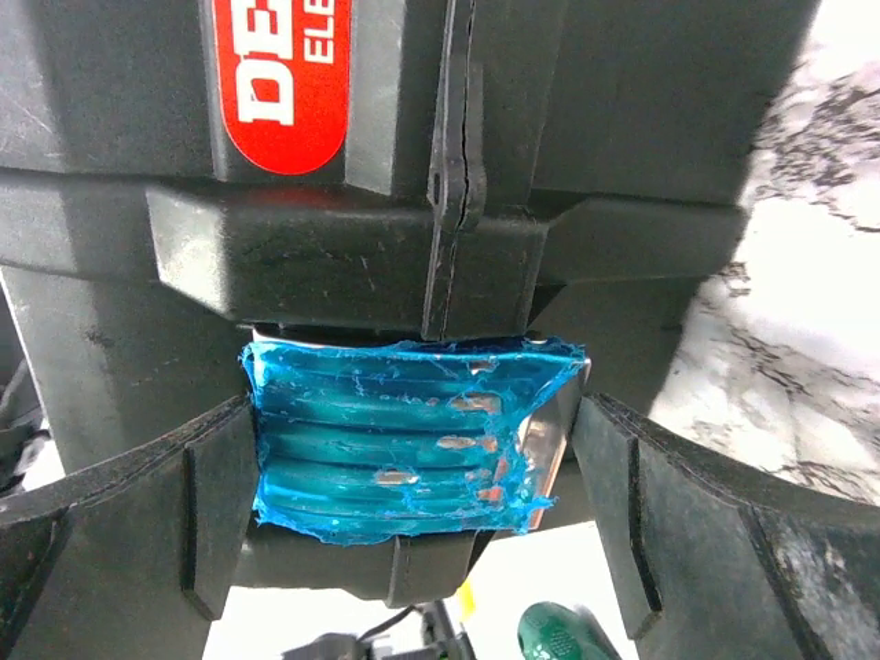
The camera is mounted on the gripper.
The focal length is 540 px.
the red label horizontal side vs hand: left
